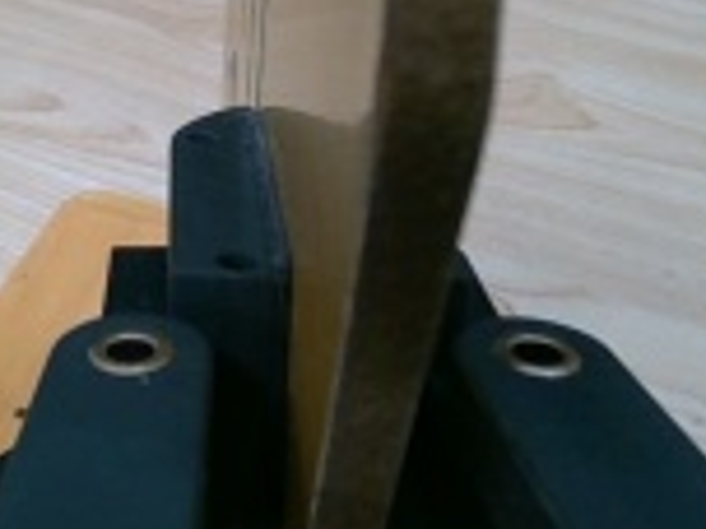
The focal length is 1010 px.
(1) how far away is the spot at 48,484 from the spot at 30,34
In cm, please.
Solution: Close to 33.7cm.
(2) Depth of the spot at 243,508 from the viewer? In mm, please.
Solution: The camera is 86mm from the spot at 243,508.
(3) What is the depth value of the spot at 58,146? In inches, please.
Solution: Roughly 12.8in from the viewpoint.
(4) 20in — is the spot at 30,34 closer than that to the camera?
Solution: yes
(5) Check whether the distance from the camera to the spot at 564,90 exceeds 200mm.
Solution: yes
